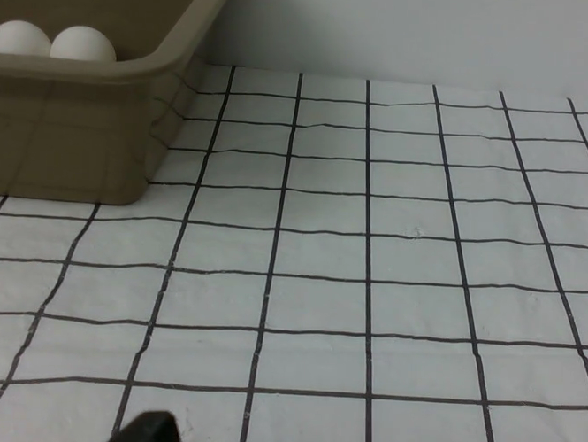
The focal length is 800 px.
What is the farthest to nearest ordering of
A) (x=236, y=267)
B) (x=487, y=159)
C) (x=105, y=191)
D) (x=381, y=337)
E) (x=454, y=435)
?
1. (x=487, y=159)
2. (x=105, y=191)
3. (x=236, y=267)
4. (x=381, y=337)
5. (x=454, y=435)

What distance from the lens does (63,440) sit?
0.31 m

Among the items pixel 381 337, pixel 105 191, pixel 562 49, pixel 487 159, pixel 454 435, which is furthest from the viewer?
pixel 562 49

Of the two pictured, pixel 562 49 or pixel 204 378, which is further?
pixel 562 49

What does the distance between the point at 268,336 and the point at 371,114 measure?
0.24 metres

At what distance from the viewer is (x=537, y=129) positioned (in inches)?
21.41

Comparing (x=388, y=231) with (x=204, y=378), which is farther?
(x=388, y=231)

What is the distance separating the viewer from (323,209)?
45.0cm

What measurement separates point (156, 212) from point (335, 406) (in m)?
0.17

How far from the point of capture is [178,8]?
574 millimetres

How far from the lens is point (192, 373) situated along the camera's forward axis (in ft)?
1.11

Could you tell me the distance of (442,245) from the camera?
42.4 cm

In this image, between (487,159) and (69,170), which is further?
(487,159)

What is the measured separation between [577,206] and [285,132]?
19.1cm

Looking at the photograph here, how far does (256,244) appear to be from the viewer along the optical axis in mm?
419

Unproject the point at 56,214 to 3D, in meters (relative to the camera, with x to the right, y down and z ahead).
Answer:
(-0.124, -0.003, 0.437)

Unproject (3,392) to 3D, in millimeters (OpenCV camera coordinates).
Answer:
(-115, 68, 328)

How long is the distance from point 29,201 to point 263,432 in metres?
0.21

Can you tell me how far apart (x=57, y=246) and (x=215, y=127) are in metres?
0.15

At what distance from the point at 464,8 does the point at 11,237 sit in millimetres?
338

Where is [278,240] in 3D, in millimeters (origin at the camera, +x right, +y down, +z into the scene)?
(-8, 10, 423)

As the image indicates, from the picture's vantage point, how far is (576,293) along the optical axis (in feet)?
1.28

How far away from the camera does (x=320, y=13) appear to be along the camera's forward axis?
583 millimetres
